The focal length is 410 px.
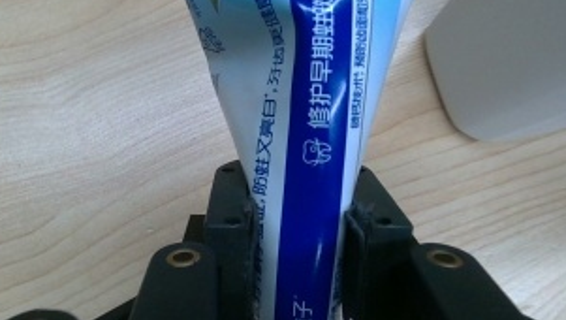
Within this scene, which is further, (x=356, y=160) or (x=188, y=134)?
(x=188, y=134)

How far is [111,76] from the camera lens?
0.185 metres

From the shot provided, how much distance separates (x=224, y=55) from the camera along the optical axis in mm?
82

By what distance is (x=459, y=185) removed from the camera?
19.8cm

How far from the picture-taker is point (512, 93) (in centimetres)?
16.1

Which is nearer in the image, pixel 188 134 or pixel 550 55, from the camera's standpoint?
pixel 550 55

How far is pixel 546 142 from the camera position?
0.687ft

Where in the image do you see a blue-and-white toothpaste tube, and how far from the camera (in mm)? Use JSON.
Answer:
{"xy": [303, 85], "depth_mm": 77}

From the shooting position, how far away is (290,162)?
81 millimetres

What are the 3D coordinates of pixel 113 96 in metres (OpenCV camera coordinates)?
(-0.078, -0.029, 0.183)

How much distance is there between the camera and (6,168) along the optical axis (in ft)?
0.555

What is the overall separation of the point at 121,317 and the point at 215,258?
0.72 inches

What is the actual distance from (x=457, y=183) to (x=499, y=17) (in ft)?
0.249

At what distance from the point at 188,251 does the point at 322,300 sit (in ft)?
0.103

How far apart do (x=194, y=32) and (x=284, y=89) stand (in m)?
0.133

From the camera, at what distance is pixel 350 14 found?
0.244ft

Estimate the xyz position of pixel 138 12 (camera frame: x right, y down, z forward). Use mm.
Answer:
(-70, -71, 193)

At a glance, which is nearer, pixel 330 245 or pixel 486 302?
pixel 486 302
